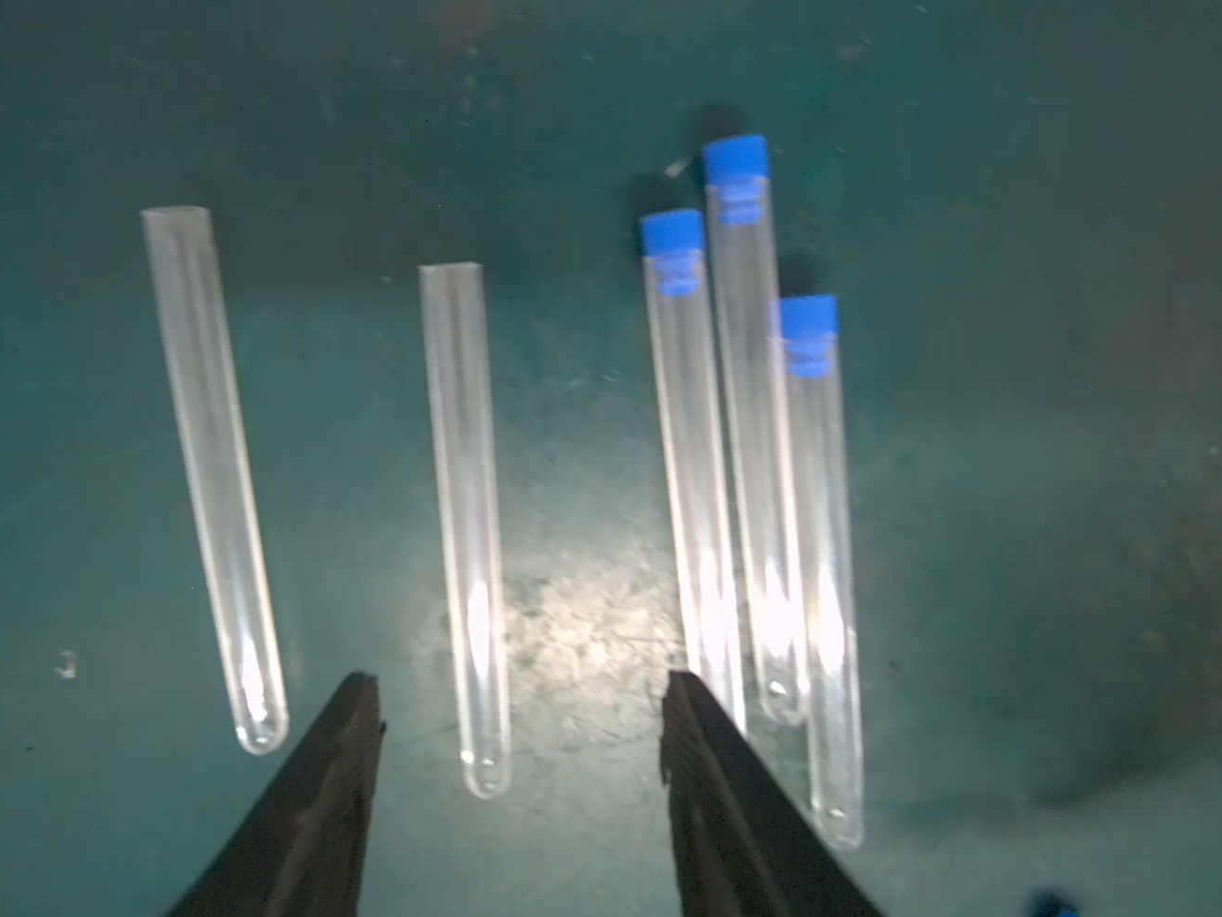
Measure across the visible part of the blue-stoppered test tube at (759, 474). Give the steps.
Physical size ≈ 16.0 cm
Edge pixels: (733, 137), (779, 721)
Size in the image = √((779 - 733)² + (721 - 137)²) = 586 px
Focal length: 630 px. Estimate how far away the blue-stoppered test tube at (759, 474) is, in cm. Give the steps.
Depth = focal length × physical size / size in the image = 630 × 16.0 / 586 = 17.2 cm
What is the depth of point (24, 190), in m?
0.171
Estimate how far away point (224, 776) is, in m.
0.192
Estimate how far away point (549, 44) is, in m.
0.167
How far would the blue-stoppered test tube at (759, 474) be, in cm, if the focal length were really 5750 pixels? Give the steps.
Depth = focal length × physical size / size in the image = 5750 × 16.0 / 586 = 157.0 cm
